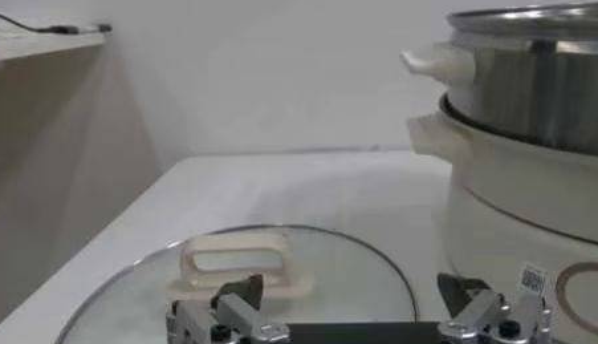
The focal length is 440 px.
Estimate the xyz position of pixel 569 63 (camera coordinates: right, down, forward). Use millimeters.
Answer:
(148, -59, 228)

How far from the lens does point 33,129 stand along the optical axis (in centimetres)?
76.1

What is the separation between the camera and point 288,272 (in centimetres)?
33.8

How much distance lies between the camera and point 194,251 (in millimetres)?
332

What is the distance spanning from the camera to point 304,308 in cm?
35.6

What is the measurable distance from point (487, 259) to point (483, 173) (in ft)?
0.223

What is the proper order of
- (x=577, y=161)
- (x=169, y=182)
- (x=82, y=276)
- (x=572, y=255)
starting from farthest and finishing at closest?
(x=169, y=182), (x=82, y=276), (x=572, y=255), (x=577, y=161)

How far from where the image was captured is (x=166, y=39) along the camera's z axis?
688mm

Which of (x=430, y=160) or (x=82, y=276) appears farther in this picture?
(x=430, y=160)

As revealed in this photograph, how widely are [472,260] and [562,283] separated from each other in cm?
7.7

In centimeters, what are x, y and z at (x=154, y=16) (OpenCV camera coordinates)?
(-21.8, -23.5, 67.9)

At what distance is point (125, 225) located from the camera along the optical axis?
0.533 metres

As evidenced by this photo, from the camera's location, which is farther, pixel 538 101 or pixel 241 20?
pixel 241 20

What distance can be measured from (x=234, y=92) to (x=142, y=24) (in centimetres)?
16.9

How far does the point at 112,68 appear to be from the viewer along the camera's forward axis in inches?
28.08

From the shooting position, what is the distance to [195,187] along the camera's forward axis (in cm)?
62.3

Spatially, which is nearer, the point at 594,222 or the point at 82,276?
the point at 594,222

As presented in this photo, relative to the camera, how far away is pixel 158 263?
44.1 cm

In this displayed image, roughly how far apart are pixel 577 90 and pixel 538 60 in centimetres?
2.8

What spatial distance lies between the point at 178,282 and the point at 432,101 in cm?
48.3

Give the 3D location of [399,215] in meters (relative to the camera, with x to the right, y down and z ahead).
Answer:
(0.117, 0.051, 0.498)

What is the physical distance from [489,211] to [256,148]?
0.478m

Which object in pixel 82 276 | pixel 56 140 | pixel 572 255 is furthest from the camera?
pixel 56 140
